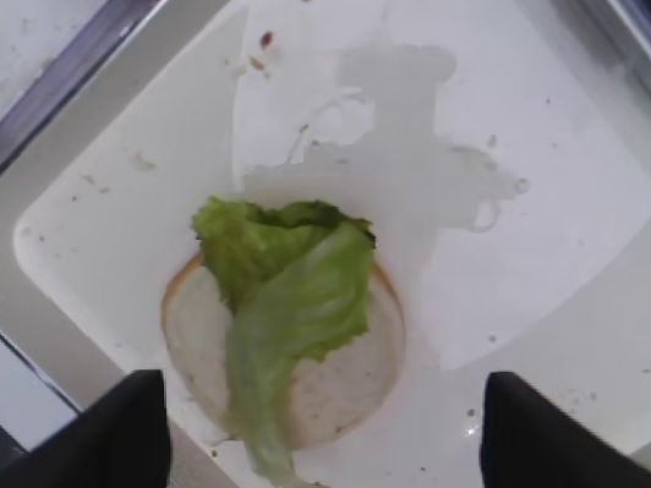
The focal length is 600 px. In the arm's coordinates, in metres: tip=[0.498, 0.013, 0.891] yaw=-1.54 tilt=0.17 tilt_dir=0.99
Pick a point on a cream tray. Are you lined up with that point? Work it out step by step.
Cream tray: at (66, 333)
Spot straight below the gripper: (357, 287)
Offset right in the picture ≈ -0.122 m
Offset up in the picture ≈ -0.037 m
Picture right, in the arm's axes = (cos(yaw), sin(yaw)) = (cos(-1.54), sin(-1.54)) = (0.031, -1.000)
Picture up, in the arm's axes = (-sin(yaw), cos(yaw)) = (1.000, 0.031)
Move = offset right × picture right + offset up × picture up = -0.122 × (0.031, -1.000) + (-0.037) × (1.000, 0.031) = (-0.041, 0.121) m
Target = tip + move = (0.498, 0.013) + (-0.041, 0.121) = (0.457, 0.134) m
Distance to move = √((-0.041)² + 0.121²) = 0.128 m
Lined up (within 0.02 m)? 0.128 ≥ 0.02, so no
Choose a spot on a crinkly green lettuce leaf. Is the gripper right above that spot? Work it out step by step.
Crinkly green lettuce leaf: at (291, 303)
Spot straight below the gripper: (357, 287)
Offset right in the picture ≈ -0.021 m
Offset up in the picture ≈ -0.004 m
Picture right, in the arm's axes = (cos(yaw), sin(yaw)) = (cos(-1.54), sin(-1.54)) = (0.031, -1.000)
Picture up, in the arm's axes = (-sin(yaw), cos(yaw)) = (1.000, 0.031)
Move = offset right × picture right + offset up × picture up = -0.021 × (0.031, -1.000) + (-0.004) × (1.000, 0.031) = (-0.005, 0.021) m
Target = tip + move = (0.498, 0.013) + (-0.005, 0.021) = (0.493, 0.034) m
Distance to move = √((-0.005)² + 0.021²) = 0.022 m
Lined up (within 0.02 m)? 0.022 ≥ 0.02, so no
